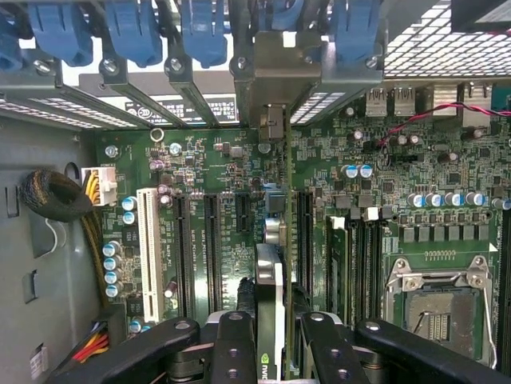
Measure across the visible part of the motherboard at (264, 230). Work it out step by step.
Real size ≈ 27.5 cm
Edges: (103, 222), (502, 242)
Size in the image = √((502 − 103)² + (242 − 222)²) = 400 px
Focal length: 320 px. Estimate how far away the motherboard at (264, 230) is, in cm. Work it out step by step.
Depth = focal length × real size / size in the image = 320 × 27.5 / 400 = 22.0 cm
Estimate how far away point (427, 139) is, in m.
0.210
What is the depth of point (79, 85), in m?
0.105
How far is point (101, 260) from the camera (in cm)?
20.8
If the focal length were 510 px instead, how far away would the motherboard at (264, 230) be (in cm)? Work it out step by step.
Depth = focal length × real size / size in the image = 510 × 27.5 / 400 = 35.1 cm
